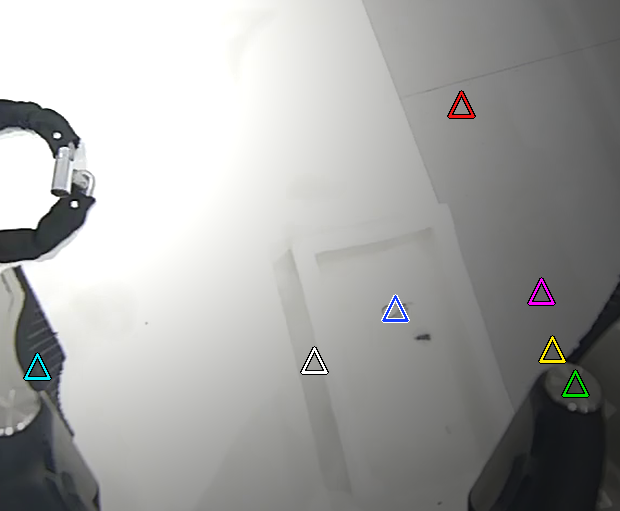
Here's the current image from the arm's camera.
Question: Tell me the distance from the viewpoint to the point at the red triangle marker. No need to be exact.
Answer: 122 cm

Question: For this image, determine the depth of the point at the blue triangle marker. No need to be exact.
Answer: 52 cm

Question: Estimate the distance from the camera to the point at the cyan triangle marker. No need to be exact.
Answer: 10 cm

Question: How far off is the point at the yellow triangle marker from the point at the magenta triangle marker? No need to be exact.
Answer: 13 cm

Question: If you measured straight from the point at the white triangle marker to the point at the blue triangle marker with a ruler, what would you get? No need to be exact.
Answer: 10 cm

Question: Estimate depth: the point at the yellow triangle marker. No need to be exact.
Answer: 116 cm

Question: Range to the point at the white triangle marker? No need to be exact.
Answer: 53 cm

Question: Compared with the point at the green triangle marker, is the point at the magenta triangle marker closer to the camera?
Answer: nope

